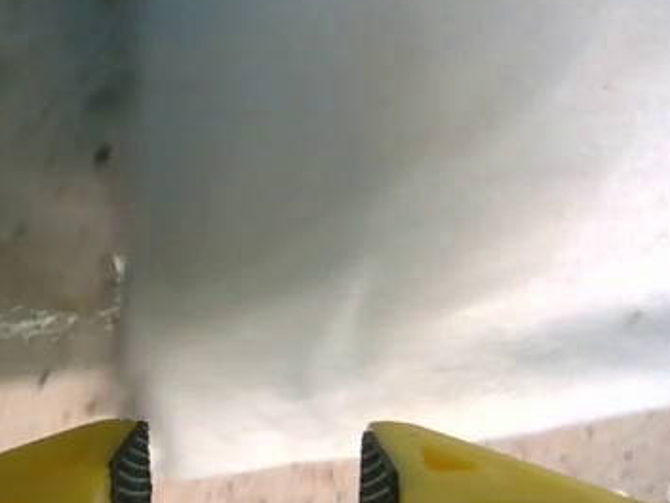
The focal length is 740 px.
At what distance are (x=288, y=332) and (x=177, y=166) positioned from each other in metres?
0.036

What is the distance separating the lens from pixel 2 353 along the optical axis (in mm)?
91

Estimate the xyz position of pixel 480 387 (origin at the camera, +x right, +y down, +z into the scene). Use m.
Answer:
(0.025, 0.024, 0.139)

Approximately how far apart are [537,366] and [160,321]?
74mm

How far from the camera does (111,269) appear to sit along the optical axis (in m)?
0.088

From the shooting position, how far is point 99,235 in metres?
0.083

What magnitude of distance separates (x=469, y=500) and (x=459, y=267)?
0.144ft

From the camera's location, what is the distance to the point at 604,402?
0.160 m

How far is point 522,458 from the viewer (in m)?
0.167

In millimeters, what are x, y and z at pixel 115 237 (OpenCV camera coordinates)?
(-26, -2, 84)

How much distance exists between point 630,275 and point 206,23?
88 mm

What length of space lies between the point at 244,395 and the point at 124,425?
3.2 centimetres

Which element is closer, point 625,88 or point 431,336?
point 625,88

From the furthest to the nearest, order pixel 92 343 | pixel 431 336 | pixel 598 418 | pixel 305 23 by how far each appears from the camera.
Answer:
pixel 598 418
pixel 431 336
pixel 92 343
pixel 305 23

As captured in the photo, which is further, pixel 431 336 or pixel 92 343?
pixel 431 336

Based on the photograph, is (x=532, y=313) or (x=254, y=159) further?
(x=532, y=313)

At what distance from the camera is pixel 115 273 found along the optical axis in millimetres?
88

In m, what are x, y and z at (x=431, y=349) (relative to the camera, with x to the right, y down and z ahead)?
(0.015, 0.016, 0.124)

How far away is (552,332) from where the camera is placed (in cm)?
13.4

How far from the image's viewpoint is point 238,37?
7.2 centimetres

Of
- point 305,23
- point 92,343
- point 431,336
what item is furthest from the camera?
point 431,336

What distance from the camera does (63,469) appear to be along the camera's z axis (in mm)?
74
